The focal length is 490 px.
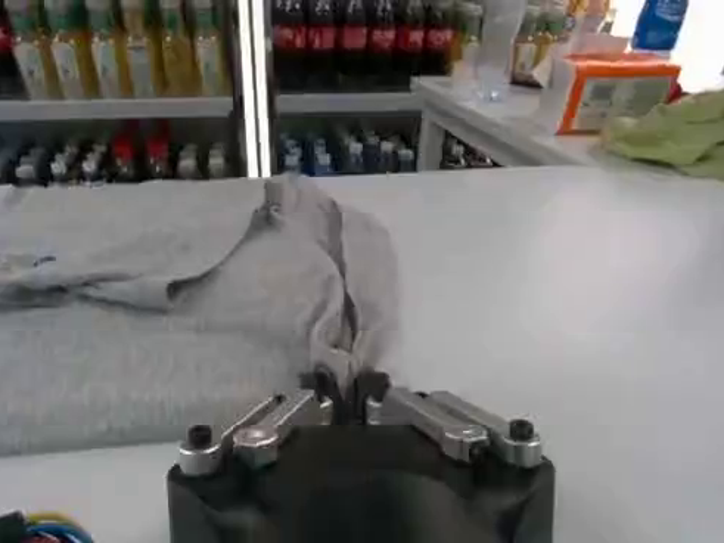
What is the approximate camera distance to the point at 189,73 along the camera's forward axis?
3.453 ft

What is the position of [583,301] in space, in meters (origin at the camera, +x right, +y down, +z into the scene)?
(0.121, 0.017, 0.275)

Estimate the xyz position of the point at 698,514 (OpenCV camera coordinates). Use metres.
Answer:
(0.112, 0.081, 0.168)

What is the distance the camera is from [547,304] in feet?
0.886

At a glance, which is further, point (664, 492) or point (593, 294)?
point (593, 294)

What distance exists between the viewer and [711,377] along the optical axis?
230 mm

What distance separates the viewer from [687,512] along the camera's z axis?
16.8cm

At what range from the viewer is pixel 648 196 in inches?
16.48

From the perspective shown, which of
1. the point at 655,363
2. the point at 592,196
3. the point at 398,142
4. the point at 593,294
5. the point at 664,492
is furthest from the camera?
the point at 398,142

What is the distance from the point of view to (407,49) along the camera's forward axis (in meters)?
1.130

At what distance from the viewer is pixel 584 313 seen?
0.871ft

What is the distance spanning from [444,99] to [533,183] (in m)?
0.543

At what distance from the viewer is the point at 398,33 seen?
1117mm

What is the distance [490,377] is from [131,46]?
108.6 cm

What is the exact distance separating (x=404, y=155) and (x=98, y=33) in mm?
719

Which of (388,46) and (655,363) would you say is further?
(388,46)

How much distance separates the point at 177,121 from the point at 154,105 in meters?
0.087

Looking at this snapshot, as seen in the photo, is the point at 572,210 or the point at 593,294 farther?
the point at 572,210

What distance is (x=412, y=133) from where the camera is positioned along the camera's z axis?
49.51 inches

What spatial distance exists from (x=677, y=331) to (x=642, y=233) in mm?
119

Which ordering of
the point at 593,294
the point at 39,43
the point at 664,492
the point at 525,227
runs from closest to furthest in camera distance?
the point at 664,492 < the point at 593,294 < the point at 525,227 < the point at 39,43

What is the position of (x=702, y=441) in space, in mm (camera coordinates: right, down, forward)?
(133, 67, 196)

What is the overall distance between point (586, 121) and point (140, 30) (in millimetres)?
887
